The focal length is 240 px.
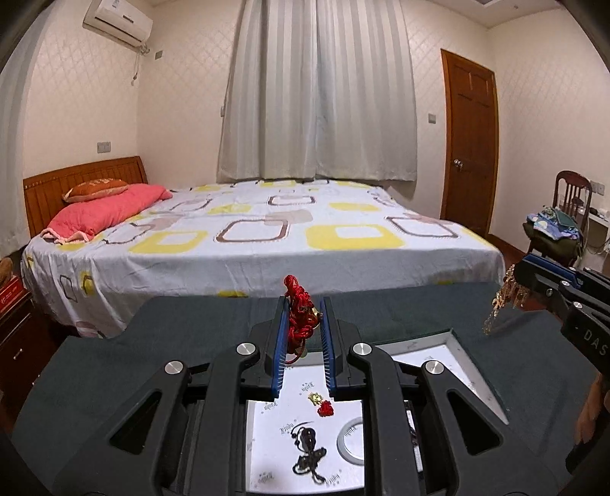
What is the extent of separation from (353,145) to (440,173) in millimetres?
943

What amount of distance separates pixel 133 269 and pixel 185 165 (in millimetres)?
1579

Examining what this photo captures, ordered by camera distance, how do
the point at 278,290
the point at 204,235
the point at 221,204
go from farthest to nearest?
1. the point at 221,204
2. the point at 204,235
3. the point at 278,290

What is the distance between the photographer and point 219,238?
2.223 feet

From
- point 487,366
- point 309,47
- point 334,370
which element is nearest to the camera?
point 334,370

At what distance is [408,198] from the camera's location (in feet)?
6.537

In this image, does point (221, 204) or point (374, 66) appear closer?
point (221, 204)

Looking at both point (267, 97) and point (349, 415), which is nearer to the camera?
point (349, 415)

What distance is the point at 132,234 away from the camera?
0.743 meters

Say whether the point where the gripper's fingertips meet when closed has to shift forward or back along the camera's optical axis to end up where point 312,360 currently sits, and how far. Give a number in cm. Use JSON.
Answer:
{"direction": "forward", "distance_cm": 19.5}

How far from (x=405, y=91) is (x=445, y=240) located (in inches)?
66.40

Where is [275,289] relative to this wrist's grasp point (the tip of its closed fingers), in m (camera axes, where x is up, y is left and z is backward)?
(-0.066, 0.070, -0.424)

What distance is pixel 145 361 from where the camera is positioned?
299 mm

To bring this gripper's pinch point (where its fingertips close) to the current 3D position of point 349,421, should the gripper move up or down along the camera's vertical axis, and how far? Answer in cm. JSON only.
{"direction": "down", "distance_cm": 18.3}

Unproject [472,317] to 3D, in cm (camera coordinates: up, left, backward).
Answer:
(-15.3, -36.3, -40.0)

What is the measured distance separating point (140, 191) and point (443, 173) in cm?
252.2

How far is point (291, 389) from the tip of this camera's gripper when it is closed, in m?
0.227

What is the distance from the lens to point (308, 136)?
1.679 m

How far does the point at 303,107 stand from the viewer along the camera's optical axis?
5.289 ft

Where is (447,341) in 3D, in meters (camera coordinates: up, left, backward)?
(-0.166, -0.249, -0.335)

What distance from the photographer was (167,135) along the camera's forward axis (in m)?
1.680

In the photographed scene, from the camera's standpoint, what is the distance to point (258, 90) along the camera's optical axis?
1.571m

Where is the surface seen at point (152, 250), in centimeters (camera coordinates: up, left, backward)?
(-1.1, 45.0, -59.1)

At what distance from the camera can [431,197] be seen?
2006mm

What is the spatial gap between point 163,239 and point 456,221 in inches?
98.34

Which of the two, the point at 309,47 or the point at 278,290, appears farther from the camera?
the point at 309,47

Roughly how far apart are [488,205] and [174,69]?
353.9 cm
